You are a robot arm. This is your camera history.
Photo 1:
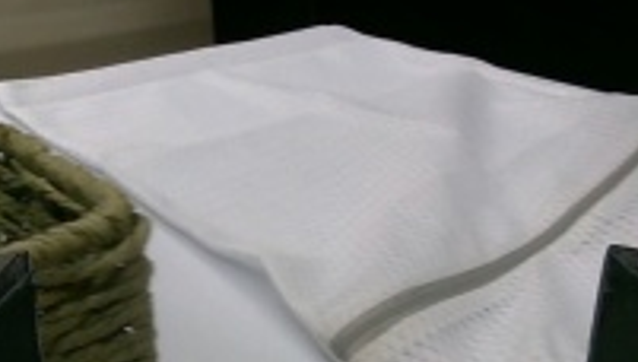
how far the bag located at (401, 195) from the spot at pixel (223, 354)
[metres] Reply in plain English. Just about 0.167 metres.
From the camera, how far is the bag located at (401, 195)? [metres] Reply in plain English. About 0.404 metres from the camera.
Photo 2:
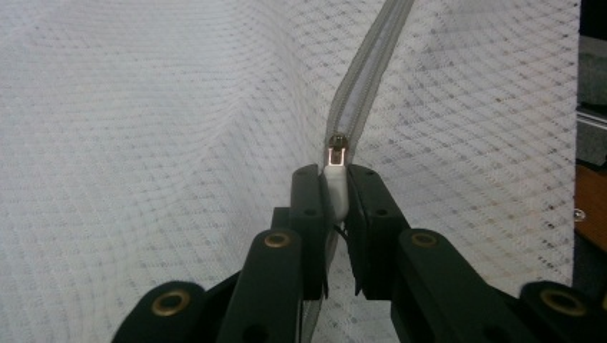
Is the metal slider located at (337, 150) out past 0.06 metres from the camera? yes
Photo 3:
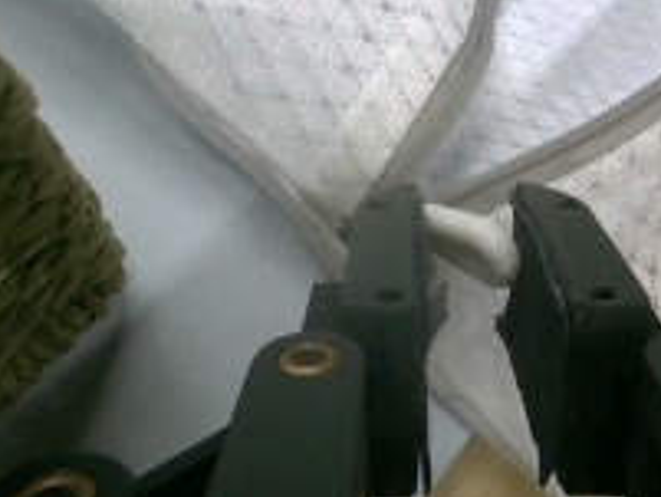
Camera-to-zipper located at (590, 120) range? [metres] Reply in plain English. It's about 0.142 metres away.
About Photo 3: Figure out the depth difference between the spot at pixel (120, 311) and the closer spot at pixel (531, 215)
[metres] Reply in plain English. Around 0.029 metres, I think.
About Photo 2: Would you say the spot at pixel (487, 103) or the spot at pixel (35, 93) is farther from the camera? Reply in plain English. The spot at pixel (35, 93) is the more distant one.
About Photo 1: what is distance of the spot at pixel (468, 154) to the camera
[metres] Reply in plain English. Looks like 0.469 metres.
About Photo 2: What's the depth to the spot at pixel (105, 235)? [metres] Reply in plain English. Looks like 0.129 metres.
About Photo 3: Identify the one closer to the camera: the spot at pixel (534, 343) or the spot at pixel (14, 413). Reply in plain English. It looks like the spot at pixel (534, 343) is nearer.
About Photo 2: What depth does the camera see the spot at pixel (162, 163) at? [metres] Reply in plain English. The spot at pixel (162, 163) sits about 0.147 metres away.
